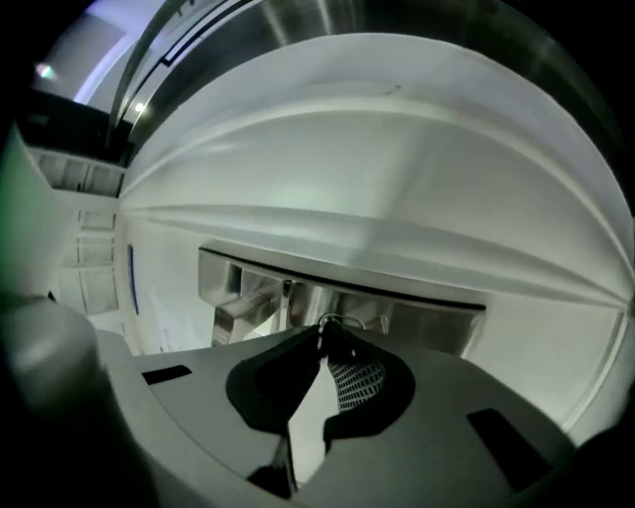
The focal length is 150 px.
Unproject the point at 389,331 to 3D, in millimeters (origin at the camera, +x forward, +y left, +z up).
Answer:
(112, -59, -68)

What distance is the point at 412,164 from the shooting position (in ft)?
0.278

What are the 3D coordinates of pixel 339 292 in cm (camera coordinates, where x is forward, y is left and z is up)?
(11.8, -1.6, -3.2)

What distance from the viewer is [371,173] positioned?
91 millimetres

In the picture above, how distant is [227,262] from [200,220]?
56 millimetres

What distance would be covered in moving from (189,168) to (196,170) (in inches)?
0.79

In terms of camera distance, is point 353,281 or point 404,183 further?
point 353,281

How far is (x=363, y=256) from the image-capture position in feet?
0.323

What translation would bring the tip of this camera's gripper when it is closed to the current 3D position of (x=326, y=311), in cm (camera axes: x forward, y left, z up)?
(1.5, -1.3, 0.3)

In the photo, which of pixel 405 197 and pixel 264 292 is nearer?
pixel 405 197

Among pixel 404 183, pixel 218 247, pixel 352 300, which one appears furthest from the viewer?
pixel 218 247

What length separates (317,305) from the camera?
0.124m

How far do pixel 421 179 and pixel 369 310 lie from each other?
0.105 metres

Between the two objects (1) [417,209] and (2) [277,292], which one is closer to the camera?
(1) [417,209]

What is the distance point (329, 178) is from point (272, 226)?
5.5 centimetres

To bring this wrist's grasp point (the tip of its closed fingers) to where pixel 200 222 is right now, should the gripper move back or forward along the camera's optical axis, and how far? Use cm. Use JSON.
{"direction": "forward", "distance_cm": 3.1}

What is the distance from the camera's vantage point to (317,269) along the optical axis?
5.17 inches

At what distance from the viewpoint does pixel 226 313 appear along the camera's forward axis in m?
0.093

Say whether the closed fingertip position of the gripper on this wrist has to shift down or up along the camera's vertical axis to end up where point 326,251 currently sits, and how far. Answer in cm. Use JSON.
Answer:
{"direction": "up", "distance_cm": 5.4}

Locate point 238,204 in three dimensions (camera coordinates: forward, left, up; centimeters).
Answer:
(11.6, 6.9, 4.1)

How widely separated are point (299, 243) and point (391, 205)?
6.9cm

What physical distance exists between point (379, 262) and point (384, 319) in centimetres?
5.3

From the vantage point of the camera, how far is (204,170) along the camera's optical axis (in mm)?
124

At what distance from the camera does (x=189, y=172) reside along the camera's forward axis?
0.132 meters

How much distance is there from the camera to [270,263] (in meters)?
0.147

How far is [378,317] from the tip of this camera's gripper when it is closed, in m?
0.056

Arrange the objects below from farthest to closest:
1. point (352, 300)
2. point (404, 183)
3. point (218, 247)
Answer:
1. point (218, 247)
2. point (352, 300)
3. point (404, 183)
